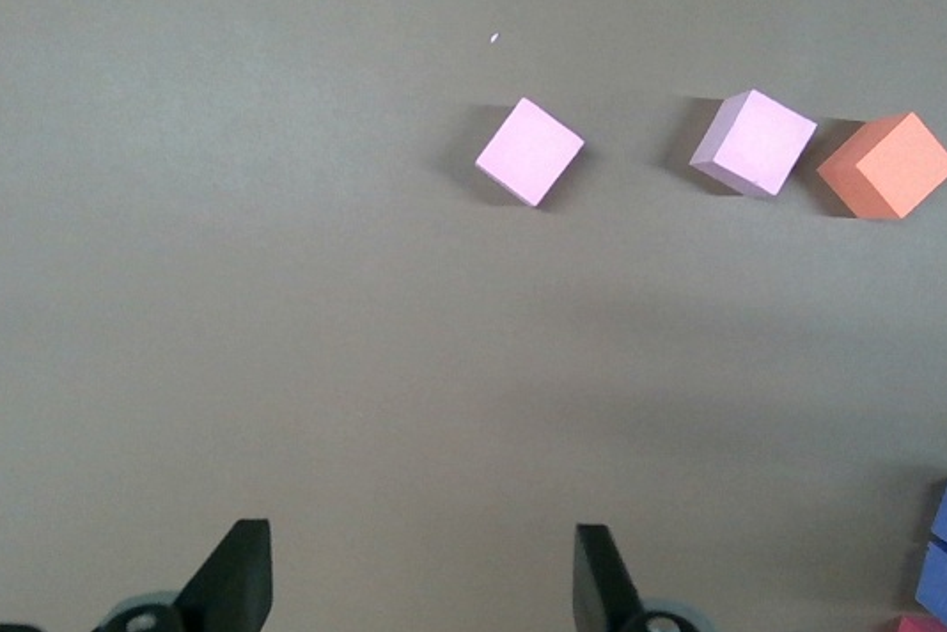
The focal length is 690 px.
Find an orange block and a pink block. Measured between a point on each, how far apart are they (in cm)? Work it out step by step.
Orange block: at (891, 164), depth ~ 54.2 cm
Pink block: at (532, 150), depth ~ 53.8 cm
Difference in the image plane ~ 28.6 cm
Depth difference = 54.2 - 53.8 = 0.4 cm
Straight-line distance = sqrt(difference in the image plane**2 + depth difference**2) = sqrt(28.6**2 + 0.4**2) = 28.6 cm
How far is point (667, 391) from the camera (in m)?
0.633
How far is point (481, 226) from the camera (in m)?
0.608
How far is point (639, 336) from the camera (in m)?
0.625
